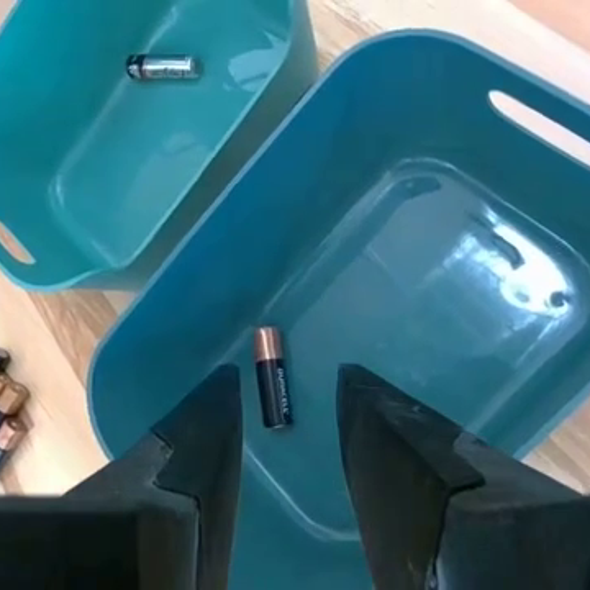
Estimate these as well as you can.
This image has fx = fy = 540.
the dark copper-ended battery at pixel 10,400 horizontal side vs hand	left
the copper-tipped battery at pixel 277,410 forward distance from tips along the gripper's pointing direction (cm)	13.0
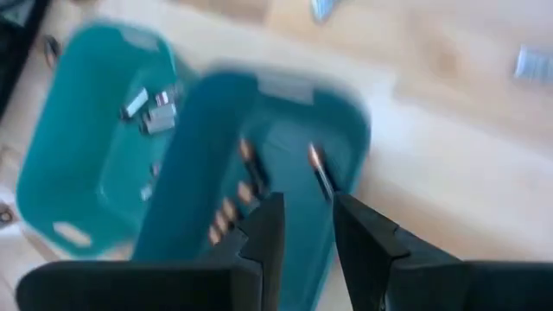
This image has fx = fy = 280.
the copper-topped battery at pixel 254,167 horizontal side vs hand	left
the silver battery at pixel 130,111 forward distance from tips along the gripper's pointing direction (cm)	23.6
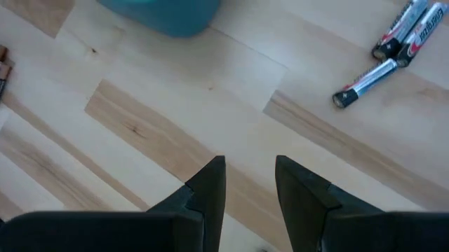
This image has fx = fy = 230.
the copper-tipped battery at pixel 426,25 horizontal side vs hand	right
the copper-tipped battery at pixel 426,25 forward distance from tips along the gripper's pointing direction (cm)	9.0
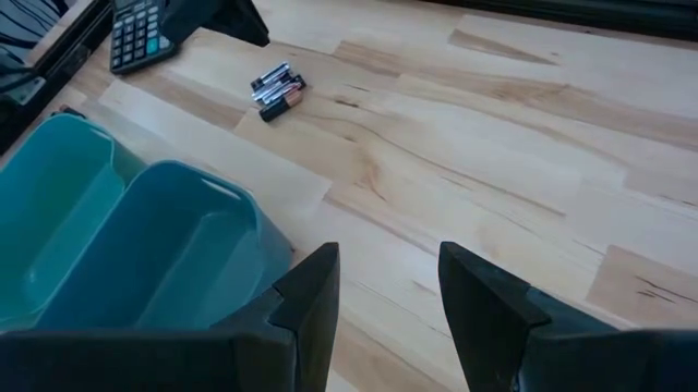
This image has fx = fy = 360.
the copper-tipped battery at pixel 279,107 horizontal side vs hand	left
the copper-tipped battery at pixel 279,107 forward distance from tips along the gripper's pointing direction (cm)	29.9
